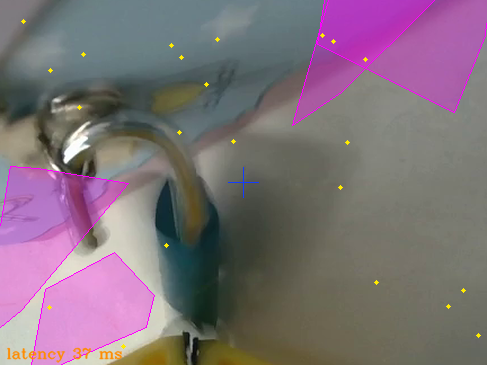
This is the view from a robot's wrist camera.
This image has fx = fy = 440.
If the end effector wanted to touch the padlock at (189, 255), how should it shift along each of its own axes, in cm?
0.1 cm to the left / 2.6 cm up / 0.2 cm forward
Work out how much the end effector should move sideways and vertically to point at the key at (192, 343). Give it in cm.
0.1 cm to the left / 0.8 cm up
